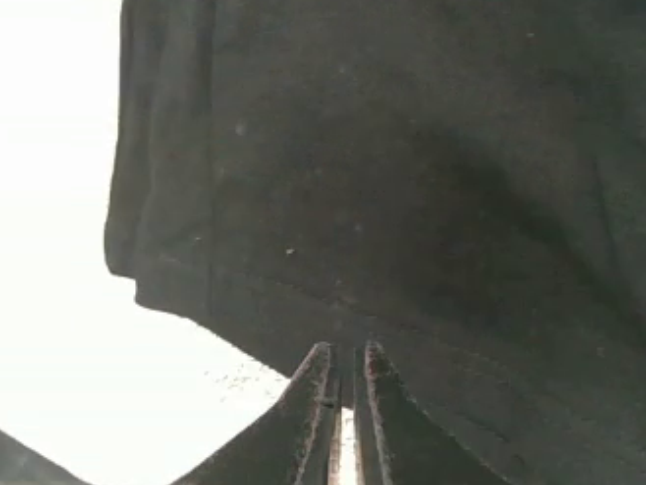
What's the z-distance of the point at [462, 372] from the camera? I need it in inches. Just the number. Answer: 7.6
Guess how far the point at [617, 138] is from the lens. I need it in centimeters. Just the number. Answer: 15.9
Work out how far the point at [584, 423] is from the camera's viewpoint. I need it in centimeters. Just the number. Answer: 18.3
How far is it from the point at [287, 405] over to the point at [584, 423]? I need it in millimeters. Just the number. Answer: 103
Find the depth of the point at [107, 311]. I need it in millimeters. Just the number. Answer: 240
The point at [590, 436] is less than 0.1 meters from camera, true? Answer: no
